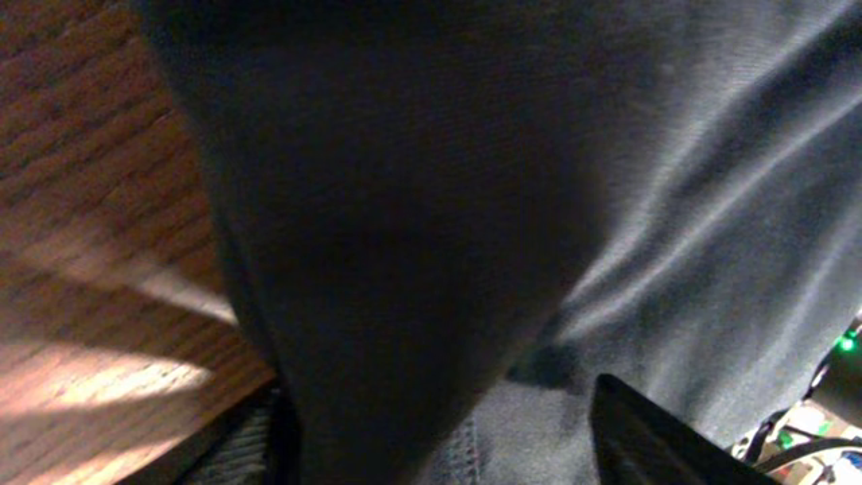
Figure out the distance from the fingertips to the dark garment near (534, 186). Measure in cm. Leave out the unit.
=> 5.0
